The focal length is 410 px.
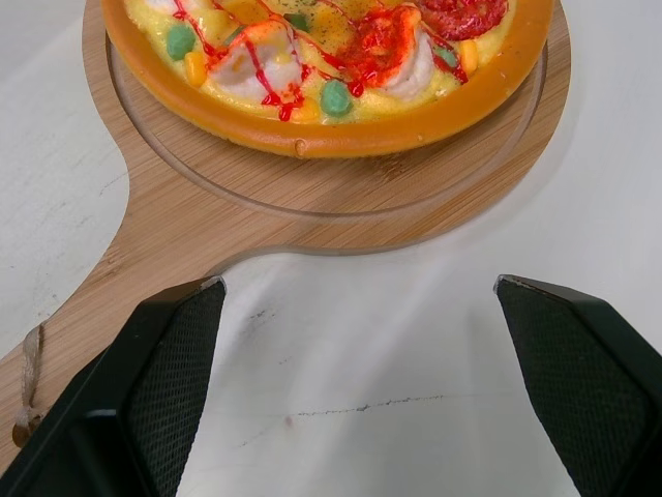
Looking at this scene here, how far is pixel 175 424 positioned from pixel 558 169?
16.1cm

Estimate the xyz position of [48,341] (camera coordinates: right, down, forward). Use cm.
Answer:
(-8.5, 2.7, 12.1)

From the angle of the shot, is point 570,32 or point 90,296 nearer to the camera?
point 90,296

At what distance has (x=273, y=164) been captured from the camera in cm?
14.1

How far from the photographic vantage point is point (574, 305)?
0.244ft

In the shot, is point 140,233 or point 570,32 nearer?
point 140,233

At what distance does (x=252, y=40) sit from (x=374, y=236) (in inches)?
2.85

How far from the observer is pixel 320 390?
13.3 centimetres

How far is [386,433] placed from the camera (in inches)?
5.13

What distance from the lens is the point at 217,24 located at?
0.430ft

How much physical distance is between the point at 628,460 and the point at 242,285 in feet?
0.362

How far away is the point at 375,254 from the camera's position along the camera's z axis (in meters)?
0.144

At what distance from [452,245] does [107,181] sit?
12.9cm

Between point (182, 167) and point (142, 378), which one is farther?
point (182, 167)

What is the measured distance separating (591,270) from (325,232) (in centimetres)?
10.0

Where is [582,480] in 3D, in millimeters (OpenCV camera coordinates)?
(44, 41, 71)

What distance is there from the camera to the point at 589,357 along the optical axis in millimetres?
68

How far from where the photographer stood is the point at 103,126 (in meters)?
0.156

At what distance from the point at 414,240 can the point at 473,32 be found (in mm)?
74

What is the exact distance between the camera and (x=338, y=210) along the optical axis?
0.453 ft

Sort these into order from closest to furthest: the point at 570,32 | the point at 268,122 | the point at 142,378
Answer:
1. the point at 142,378
2. the point at 268,122
3. the point at 570,32

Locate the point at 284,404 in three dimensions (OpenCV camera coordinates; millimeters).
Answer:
(-15, 50, 132)

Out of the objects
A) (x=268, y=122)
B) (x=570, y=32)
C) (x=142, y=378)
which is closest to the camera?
(x=142, y=378)
